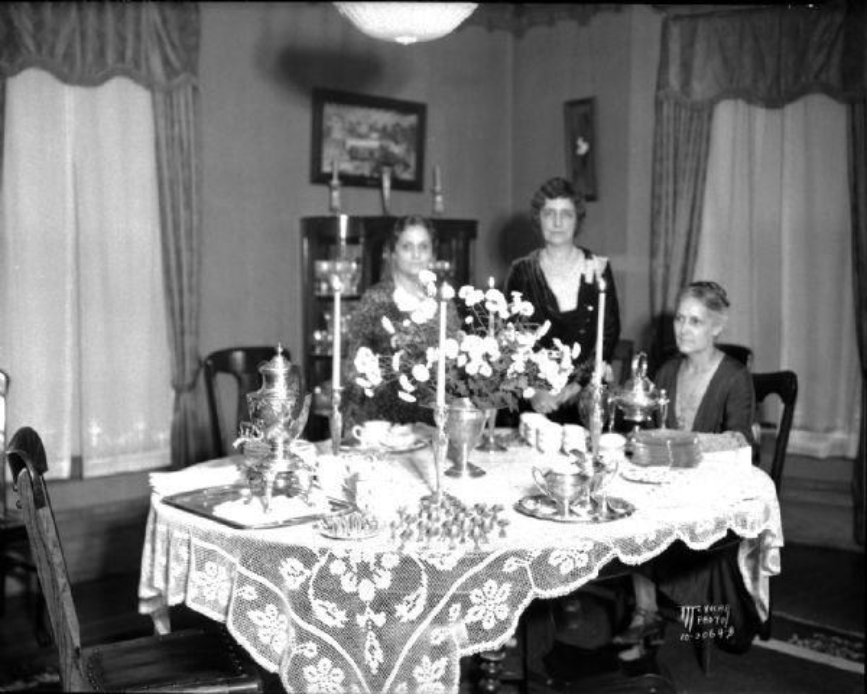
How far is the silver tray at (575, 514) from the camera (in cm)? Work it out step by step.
Edges: (514, 507), (635, 511)
Physical span ~ 33.9 cm
Apparent span = sqrt((635 - 514)**2 + (511 - 507)**2) = 121 px
Focal length ~ 1060 px
Depth = focal length * physical span / apparent span = 1060 * 33.9 / 121 = 297.0 cm
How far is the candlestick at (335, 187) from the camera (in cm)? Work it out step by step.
Edges: (334, 160), (335, 214)
Physical span ~ 31.5 cm
Apparent span = sqrt((335 - 334)**2 + (214 - 160)**2) = 54 px
Depth = focal length * physical span / apparent span = 1060 * 31.5 / 54 = 618.3 cm
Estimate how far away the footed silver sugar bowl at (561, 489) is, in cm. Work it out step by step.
Edges: (534, 481), (590, 481)
Physical span ~ 15.3 cm
Apparent span = 590 - 534 = 56 px
Depth = focal length * physical span / apparent span = 1060 * 15.3 / 56 = 289.6 cm
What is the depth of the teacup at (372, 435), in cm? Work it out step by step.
Edges: (353, 428), (391, 428)
Physical span ~ 13.2 cm
Apparent span = 391 - 353 = 38 px
Depth = focal length * physical span / apparent span = 1060 * 13.2 / 38 = 368.2 cm
